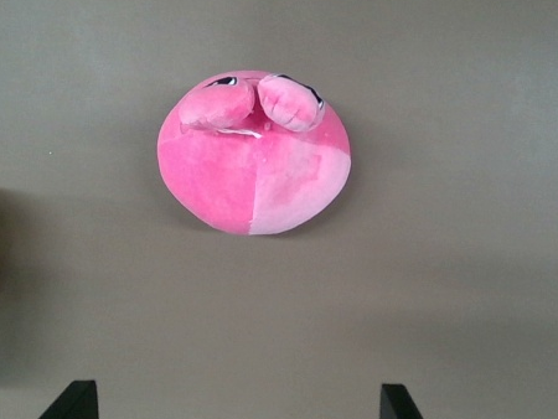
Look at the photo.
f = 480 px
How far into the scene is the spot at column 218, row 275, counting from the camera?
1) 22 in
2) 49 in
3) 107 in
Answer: 1
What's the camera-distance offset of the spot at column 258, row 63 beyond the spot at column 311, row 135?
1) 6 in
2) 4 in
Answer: 2
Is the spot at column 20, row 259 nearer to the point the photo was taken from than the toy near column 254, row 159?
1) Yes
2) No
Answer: 2
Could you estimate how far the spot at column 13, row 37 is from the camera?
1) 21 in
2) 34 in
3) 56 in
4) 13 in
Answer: 1
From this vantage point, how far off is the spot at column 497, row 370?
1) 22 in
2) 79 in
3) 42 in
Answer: 1
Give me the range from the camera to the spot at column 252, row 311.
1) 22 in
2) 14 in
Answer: 1
